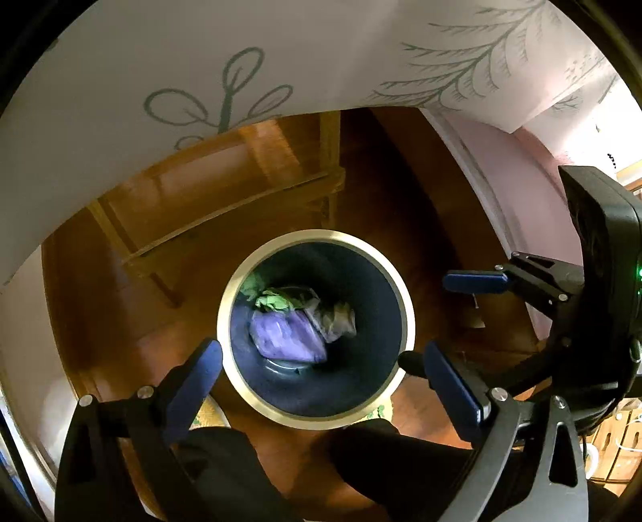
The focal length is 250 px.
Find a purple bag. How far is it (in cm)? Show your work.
Location: (286, 336)
Edges: (288, 310), (288, 360)
Apparent size = 360 - 310 = 50 px
Actual size ~ 9.6 cm
Distance = focal length * actual size / apparent size = 250 * 9.6 / 50 = 48.0 cm
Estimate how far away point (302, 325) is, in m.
0.45
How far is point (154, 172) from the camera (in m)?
0.48
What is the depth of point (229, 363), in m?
0.24
